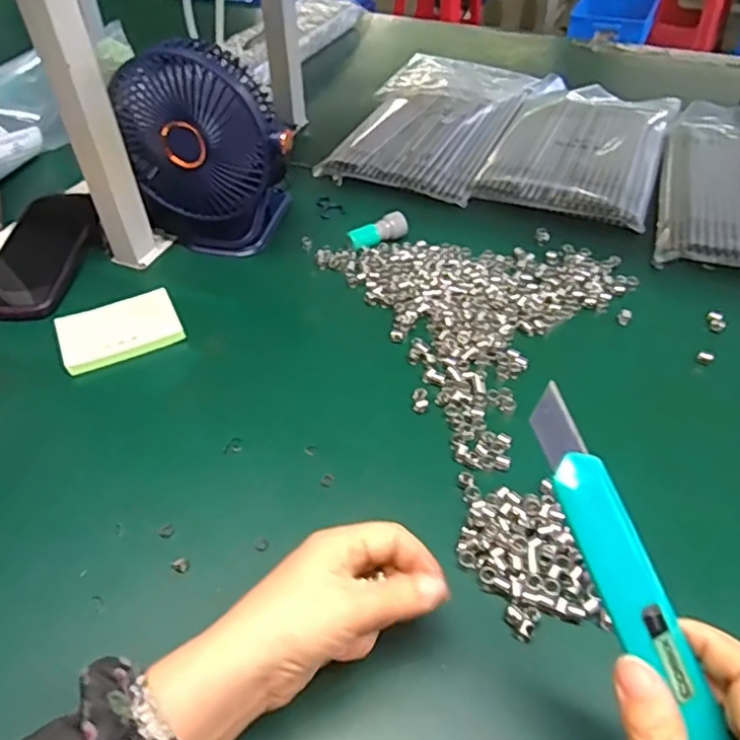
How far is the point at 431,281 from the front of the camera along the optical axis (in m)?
0.591

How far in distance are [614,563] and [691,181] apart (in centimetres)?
59.0

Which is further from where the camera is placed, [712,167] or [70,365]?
[712,167]

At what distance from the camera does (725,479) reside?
441 millimetres

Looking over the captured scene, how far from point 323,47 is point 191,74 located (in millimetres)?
584

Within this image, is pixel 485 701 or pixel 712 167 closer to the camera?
pixel 485 701

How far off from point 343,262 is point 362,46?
0.789 m

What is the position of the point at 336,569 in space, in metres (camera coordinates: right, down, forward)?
(-0.017, 0.097, 0.309)

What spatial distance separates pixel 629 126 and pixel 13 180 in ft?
2.523

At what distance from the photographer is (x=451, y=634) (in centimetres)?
35.7

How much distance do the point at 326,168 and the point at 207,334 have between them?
0.297 meters

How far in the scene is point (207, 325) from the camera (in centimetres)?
56.4

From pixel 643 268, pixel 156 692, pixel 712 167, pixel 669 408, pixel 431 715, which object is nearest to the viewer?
pixel 156 692

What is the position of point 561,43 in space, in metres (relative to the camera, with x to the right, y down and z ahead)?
(0.322, -0.551, 1.071)

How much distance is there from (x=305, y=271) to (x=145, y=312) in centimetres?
15.5

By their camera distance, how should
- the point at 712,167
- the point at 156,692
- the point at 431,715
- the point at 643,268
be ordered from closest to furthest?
the point at 156,692 < the point at 431,715 < the point at 643,268 < the point at 712,167

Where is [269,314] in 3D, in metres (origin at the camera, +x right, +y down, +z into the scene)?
(-0.092, -0.050, 0.578)

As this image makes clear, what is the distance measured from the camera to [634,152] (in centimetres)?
74.5

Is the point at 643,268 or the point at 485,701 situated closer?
the point at 485,701

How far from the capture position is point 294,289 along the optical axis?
60.2 centimetres

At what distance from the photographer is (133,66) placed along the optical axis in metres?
0.535

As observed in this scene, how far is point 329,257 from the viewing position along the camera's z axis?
622 millimetres

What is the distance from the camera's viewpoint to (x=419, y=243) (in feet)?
2.086
